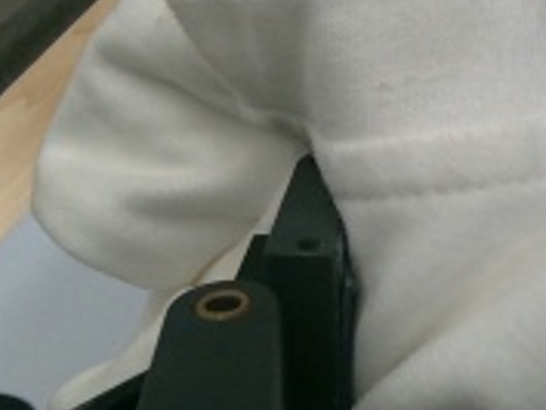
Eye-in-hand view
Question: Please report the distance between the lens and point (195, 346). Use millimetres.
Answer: 69 millimetres

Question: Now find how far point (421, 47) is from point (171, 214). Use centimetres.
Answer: 6.5 centimetres

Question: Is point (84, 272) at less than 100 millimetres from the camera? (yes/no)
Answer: no

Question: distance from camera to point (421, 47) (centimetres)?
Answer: 7.6 centimetres

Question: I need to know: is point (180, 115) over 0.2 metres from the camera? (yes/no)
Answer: no

